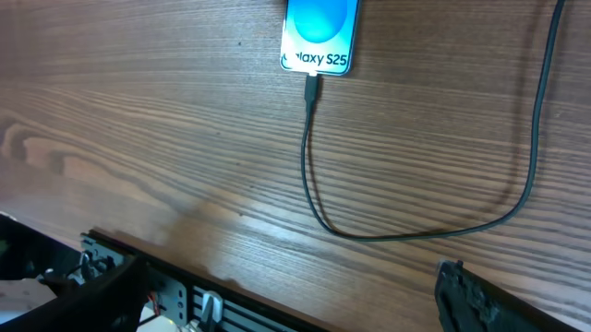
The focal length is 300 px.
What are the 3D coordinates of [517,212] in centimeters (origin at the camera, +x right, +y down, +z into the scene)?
(17.6, 3.7, 23.2)

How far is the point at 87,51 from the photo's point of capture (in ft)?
1.396

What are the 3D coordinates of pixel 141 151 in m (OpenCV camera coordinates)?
(-0.208, -0.019, 0.412)

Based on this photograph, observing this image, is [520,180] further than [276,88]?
No

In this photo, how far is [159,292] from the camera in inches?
15.99

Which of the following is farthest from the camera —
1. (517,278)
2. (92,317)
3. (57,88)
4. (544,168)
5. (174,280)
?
(57,88)

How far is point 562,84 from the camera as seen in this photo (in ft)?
0.680

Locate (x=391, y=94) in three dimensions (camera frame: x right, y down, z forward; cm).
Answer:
(8.6, -6.1, 25.8)

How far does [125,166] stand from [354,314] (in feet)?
1.202

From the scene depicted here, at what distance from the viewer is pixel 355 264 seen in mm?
302

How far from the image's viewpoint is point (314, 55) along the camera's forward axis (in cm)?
27.2

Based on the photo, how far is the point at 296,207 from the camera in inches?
12.59

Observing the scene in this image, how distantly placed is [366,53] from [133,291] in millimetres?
246

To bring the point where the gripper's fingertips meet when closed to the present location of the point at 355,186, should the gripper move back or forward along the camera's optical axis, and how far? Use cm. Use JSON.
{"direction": "forward", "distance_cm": 19.2}

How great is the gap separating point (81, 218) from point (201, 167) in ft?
1.000

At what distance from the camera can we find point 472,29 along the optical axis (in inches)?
8.82

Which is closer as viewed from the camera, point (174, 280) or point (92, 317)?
point (92, 317)

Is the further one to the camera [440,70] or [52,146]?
[52,146]

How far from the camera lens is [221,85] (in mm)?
333

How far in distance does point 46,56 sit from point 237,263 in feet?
1.471

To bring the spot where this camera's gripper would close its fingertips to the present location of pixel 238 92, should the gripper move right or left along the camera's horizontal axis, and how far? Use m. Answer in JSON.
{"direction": "left", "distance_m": 0.058}

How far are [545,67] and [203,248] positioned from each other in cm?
39.1

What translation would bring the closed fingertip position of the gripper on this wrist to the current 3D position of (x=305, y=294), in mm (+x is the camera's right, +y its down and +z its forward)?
(14, 111, 242)

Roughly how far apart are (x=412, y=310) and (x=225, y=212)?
0.227m

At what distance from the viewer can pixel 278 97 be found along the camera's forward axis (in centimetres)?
30.5

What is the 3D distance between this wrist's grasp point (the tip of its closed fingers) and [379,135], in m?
0.200

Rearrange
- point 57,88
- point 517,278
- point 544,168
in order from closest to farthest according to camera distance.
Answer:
point 544,168 → point 517,278 → point 57,88
